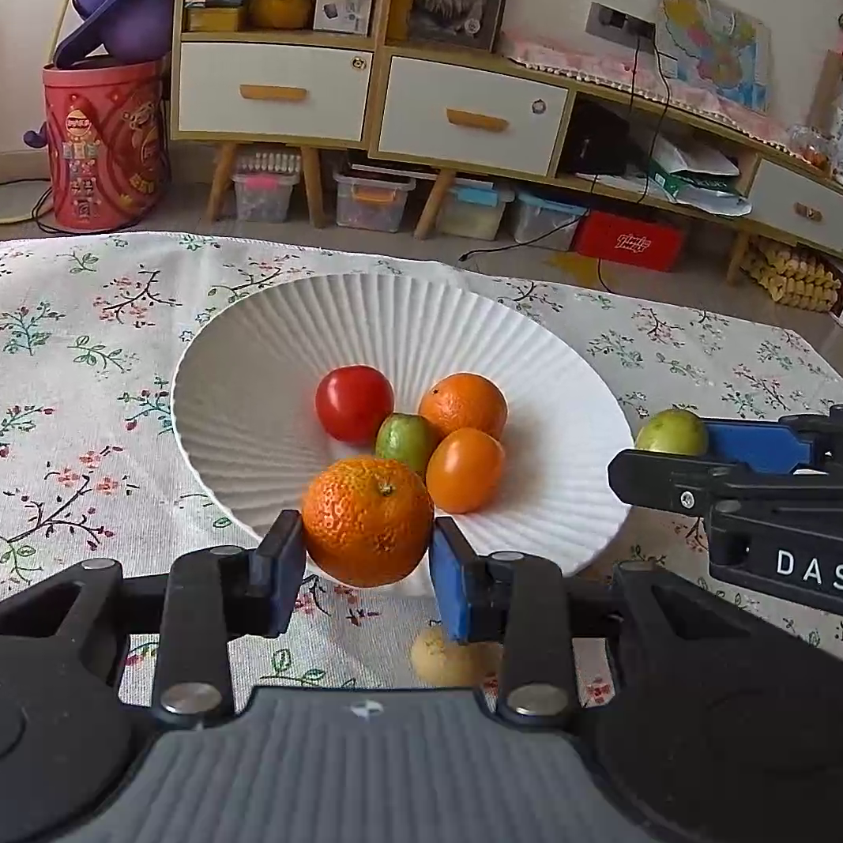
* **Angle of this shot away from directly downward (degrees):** 49
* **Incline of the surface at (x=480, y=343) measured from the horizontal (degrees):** 29
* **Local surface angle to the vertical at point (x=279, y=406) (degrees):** 66
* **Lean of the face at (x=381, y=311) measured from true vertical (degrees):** 63
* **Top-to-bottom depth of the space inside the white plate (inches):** 1.2
